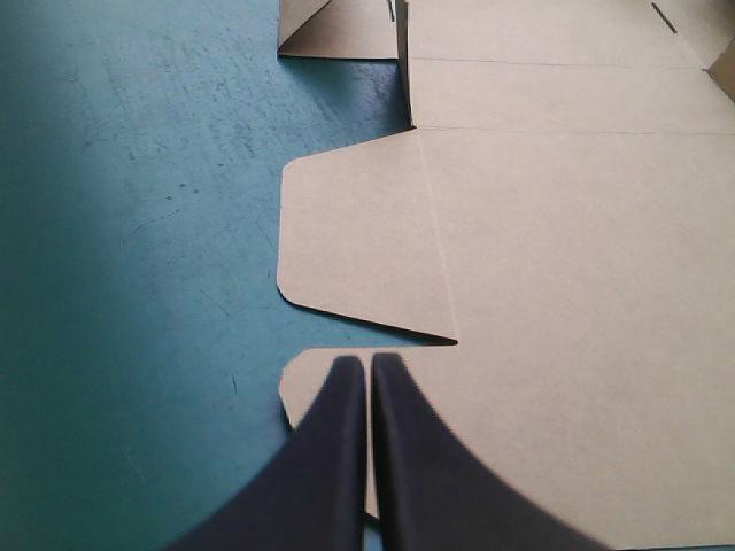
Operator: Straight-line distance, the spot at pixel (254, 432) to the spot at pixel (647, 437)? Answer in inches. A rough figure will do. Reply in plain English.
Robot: Best guess: 8 in.
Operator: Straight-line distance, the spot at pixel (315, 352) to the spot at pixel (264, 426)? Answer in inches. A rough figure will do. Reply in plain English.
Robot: Best guess: 2 in.
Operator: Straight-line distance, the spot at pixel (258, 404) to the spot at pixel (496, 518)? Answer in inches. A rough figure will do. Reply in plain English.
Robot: Best guess: 9 in.
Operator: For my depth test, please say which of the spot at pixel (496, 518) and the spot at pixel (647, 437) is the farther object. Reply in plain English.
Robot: The spot at pixel (647, 437) is further away.
